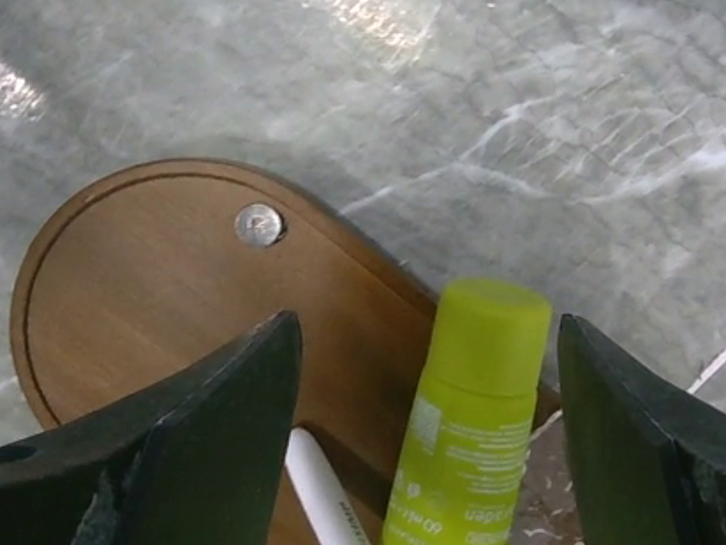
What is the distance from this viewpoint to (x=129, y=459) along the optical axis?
7.9 centimetres

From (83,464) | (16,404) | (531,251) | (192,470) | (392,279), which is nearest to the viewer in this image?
(83,464)

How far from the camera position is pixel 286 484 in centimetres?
20.8

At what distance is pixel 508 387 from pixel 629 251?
0.249ft

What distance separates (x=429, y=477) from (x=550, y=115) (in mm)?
111

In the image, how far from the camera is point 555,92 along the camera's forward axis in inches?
7.97

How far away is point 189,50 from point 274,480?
0.430 ft

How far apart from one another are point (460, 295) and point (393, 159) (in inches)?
2.23

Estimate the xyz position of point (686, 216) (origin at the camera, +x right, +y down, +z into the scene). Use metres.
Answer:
(0.103, -0.018, 0.209)

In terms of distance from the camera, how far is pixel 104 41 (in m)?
0.207

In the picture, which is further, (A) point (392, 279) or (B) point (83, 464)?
(A) point (392, 279)

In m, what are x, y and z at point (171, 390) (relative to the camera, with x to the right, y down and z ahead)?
(-0.027, 0.017, 0.104)

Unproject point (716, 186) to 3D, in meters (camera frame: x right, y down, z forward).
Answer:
(0.111, -0.027, 0.206)

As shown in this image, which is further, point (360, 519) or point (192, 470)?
point (360, 519)

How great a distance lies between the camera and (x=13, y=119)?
0.213m

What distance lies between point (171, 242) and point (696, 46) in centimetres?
16.3

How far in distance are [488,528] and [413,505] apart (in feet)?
0.066

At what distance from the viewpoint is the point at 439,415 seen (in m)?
0.172

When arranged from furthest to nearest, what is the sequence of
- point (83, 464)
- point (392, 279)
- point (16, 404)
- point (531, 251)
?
point (16, 404)
point (531, 251)
point (392, 279)
point (83, 464)

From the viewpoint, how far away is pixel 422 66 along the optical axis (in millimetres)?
203

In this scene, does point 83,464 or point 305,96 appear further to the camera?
point 305,96

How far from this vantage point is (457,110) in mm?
205

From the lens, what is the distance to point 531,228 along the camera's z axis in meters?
0.213
